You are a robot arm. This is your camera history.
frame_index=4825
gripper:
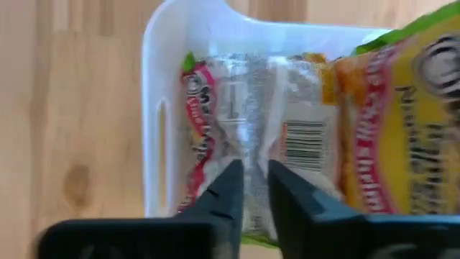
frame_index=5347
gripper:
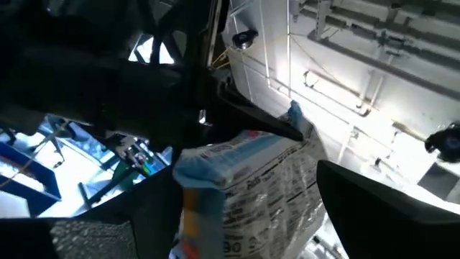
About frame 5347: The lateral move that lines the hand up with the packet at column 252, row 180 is 1 millimeter to the left.
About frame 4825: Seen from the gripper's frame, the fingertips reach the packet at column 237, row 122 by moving 9 millimeters to the left, 12 millimeters up and 30 millimeters forward.
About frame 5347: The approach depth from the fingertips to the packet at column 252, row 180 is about 14 millimeters.
